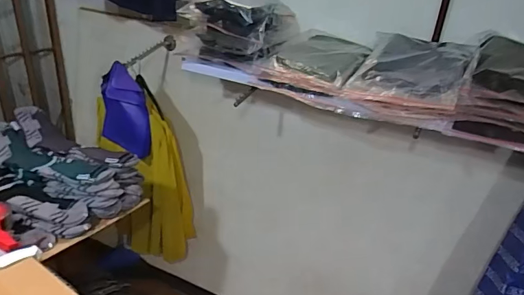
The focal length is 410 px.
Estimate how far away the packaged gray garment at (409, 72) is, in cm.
120.3
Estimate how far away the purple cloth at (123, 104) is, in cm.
156.2
